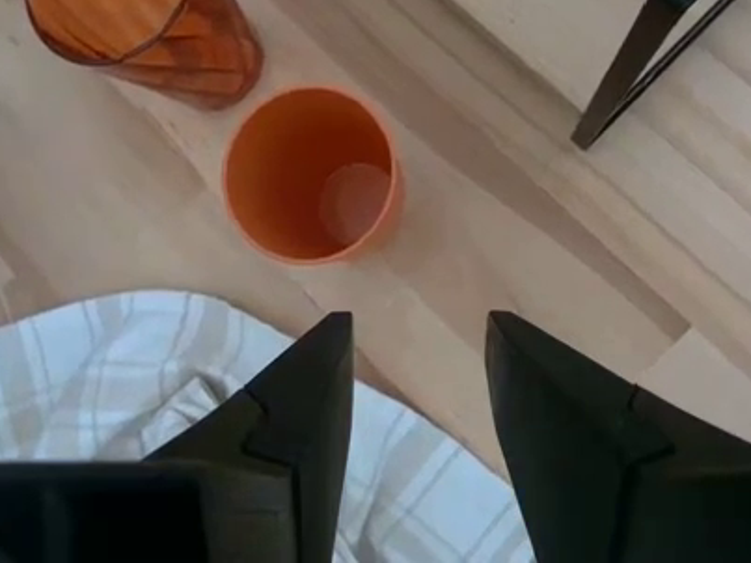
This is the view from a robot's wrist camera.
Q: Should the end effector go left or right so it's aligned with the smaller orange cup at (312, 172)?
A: I'm going with left.
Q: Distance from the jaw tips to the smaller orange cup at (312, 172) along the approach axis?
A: Roughly 237 mm.
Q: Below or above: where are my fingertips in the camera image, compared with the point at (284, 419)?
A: The fingertips appear above the point at (284, 419) in the camera image.
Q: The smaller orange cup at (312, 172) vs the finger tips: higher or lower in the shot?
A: In the shot, the smaller orange cup at (312, 172) appears higher than the finger tips.
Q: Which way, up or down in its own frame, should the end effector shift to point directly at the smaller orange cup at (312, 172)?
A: It's down in the gripper's frame.
